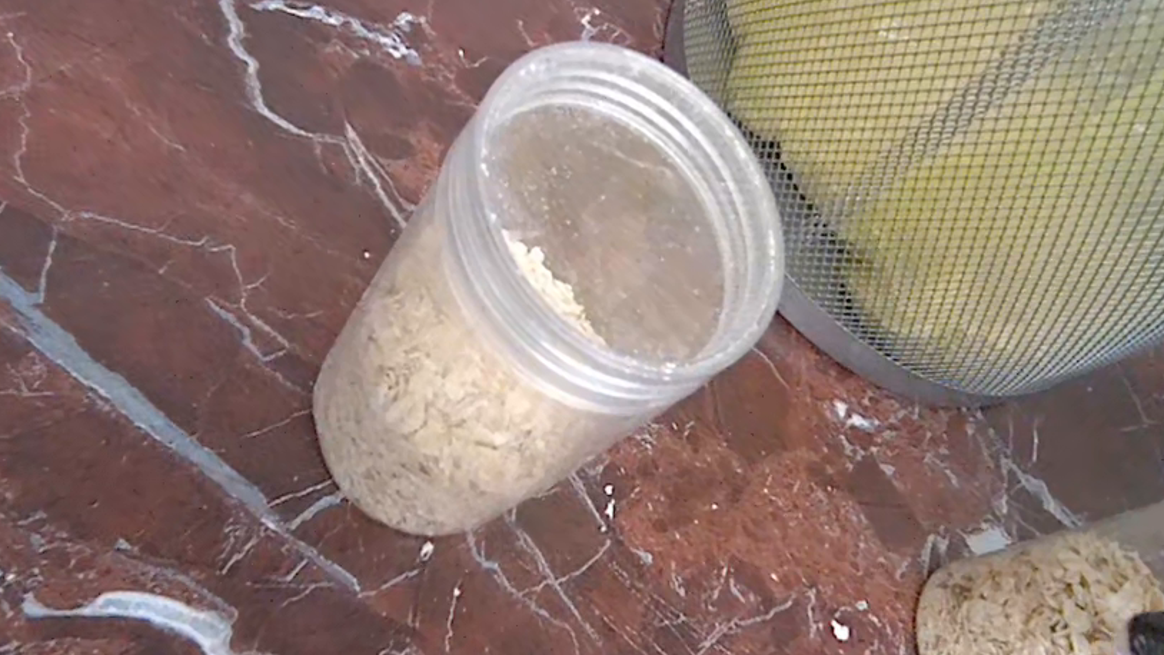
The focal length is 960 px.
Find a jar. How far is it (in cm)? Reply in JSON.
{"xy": [598, 146], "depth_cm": 18.8}
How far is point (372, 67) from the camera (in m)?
0.313
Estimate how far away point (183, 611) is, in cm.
23.2
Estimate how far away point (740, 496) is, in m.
0.309
